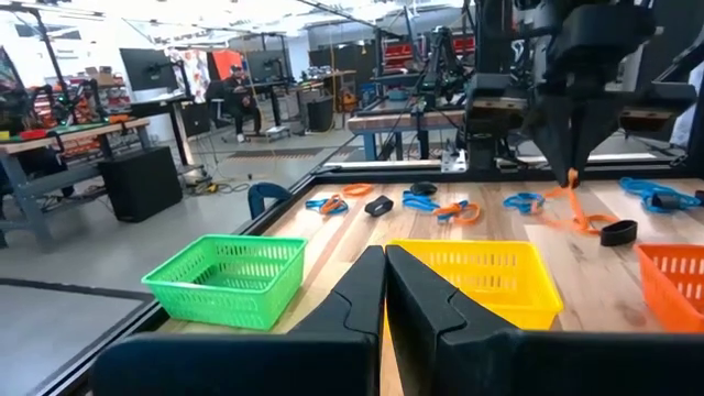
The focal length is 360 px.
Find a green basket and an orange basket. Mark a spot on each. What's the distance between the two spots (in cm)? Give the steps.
Green basket: pixel (255, 278), depth: about 45.4 cm
Orange basket: pixel (671, 262), depth: about 31.6 cm
Offset across the image: about 41.2 cm
Depth offset = 45.4 - 31.6 = 13.8 cm
Total distance = sqrt(offset across the image^2 + depth offset^2) = sqrt(41.2^2 + 13.8^2) = 43.4 cm
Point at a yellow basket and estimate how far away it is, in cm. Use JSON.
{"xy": [495, 270], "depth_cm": 37.5}
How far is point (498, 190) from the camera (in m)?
0.666
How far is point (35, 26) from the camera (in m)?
3.080
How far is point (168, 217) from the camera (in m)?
3.282
